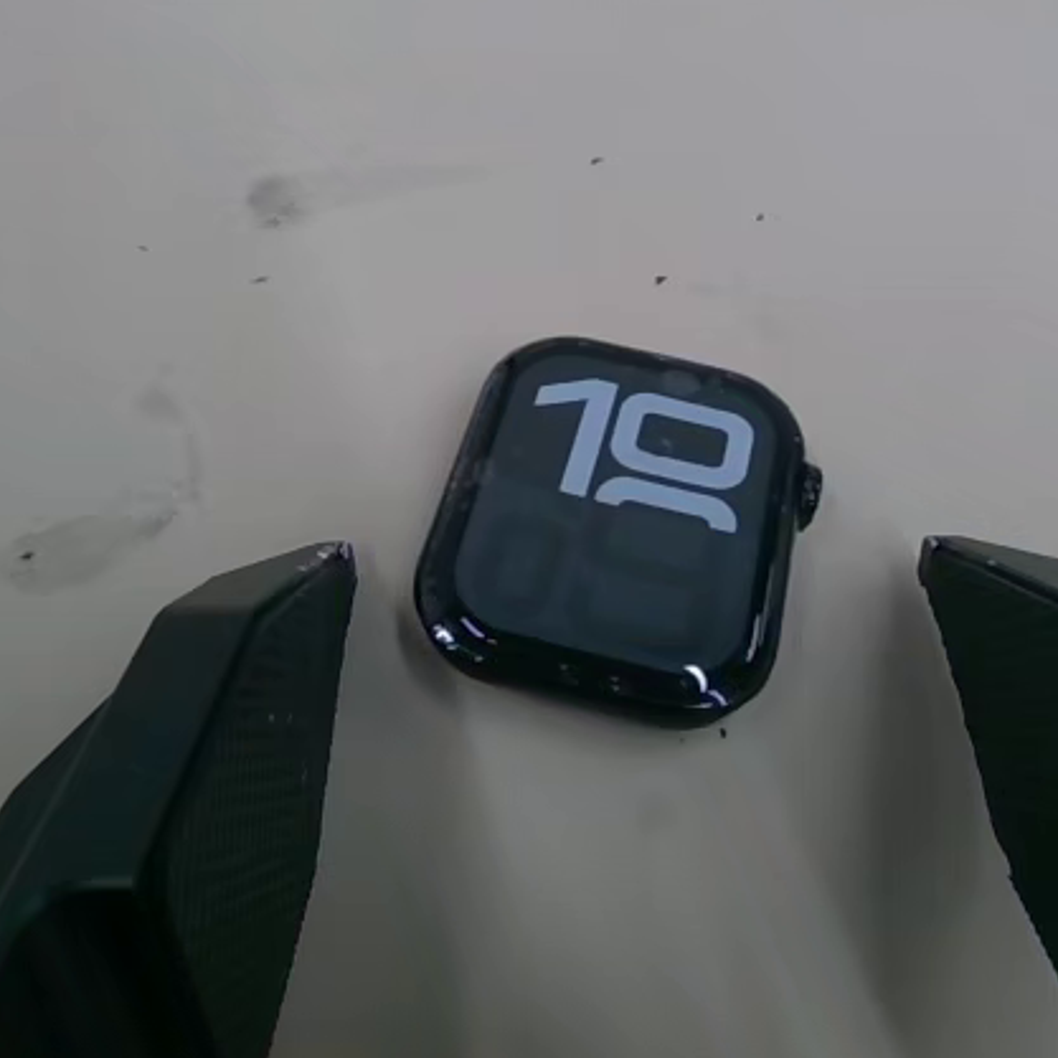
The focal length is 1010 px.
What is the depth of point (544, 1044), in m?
0.09
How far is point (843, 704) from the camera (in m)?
0.11
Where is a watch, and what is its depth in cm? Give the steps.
Pixel: (630, 493)
Edges: (448, 485), (788, 570)
Size in pixels = sqrt((788 - 448)^2 + (570 - 485)^2) = 350 px
Actual size ≈ 3.6 cm
Distance = focal length * actual size / size in pixels = 1010 * 3.6 / 350 = 10.4 cm
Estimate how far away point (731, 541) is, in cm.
10.3
